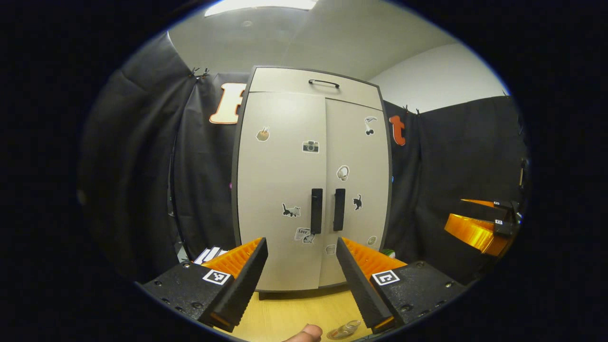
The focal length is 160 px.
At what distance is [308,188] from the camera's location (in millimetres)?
404

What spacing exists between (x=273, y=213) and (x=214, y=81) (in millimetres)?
926

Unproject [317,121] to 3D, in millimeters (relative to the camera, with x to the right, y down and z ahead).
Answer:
(41, -172, 417)

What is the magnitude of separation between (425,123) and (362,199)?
94.9cm

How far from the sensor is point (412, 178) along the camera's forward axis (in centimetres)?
83.2

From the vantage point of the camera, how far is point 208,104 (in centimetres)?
65.1

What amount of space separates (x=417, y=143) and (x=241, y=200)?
1.14 metres

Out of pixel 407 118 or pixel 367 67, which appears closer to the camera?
pixel 407 118

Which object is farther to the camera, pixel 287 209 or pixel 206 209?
pixel 206 209

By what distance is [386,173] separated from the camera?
44.6 centimetres

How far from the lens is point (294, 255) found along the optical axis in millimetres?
394

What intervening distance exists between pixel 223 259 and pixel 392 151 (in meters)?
0.99

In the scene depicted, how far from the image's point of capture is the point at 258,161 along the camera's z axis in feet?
1.26

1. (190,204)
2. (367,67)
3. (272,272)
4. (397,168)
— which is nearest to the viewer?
(272,272)

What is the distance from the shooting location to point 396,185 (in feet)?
2.75

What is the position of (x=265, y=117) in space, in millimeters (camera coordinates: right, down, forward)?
(-107, -179, 393)

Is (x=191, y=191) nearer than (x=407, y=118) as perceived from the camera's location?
Yes

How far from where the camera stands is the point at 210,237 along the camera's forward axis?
0.65 meters

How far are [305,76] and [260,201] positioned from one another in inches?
19.19

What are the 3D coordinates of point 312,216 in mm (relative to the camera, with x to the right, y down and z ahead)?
(24, 129, 386)

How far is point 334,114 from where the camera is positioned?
0.43m

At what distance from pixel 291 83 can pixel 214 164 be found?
0.56 m

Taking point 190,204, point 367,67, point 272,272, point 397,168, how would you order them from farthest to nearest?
point 367,67, point 397,168, point 190,204, point 272,272
